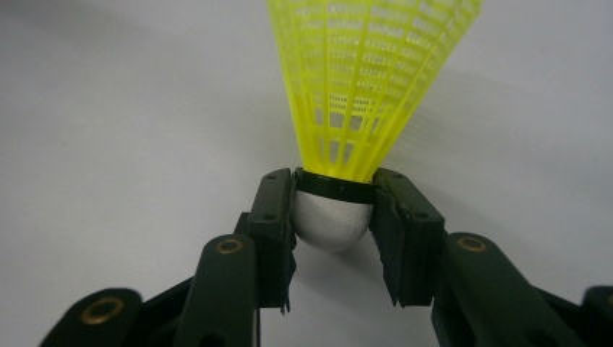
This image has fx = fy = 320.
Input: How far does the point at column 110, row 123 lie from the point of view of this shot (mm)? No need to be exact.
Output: 155
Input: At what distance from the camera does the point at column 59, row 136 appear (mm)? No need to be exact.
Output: 156
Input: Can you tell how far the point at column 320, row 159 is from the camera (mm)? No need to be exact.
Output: 83
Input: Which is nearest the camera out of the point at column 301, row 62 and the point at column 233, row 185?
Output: point at column 301, row 62
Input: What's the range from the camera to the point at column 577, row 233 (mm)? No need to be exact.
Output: 116
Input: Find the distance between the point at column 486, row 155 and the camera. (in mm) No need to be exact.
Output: 129
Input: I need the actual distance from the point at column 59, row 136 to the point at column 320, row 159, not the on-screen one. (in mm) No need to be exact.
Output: 147
